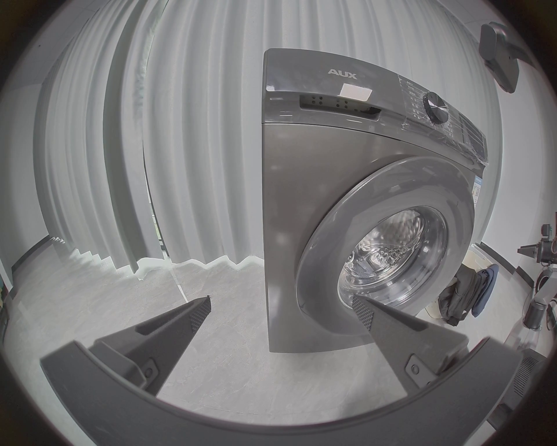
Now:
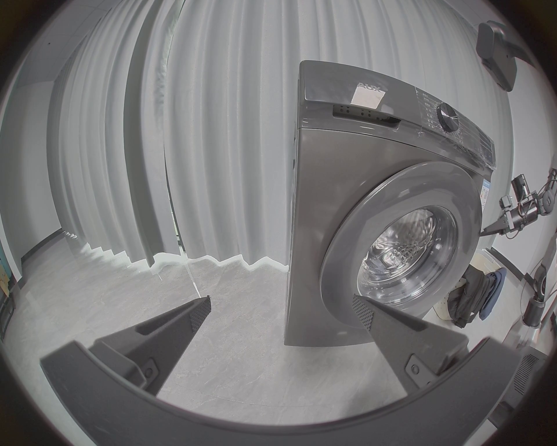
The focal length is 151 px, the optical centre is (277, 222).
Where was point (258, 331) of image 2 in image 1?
[243, 338]
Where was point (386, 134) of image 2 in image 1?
[366, 127]
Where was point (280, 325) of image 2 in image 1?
[265, 331]
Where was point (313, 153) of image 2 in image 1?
[278, 151]
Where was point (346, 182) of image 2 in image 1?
[318, 183]
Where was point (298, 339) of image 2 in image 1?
[283, 346]
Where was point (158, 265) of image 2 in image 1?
[142, 270]
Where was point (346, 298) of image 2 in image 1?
[327, 307]
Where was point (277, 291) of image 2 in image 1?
[262, 295]
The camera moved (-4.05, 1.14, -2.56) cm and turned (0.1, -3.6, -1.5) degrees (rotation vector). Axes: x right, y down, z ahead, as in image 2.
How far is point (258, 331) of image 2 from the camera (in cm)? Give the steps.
Match in image 1: (243, 338)
Lens distortion: too large to triangulate
Depth ≈ 56.4 cm
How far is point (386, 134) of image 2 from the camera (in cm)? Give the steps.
Match in image 1: (366, 127)
Lens distortion: too large to triangulate
Depth ≈ 19.3 cm
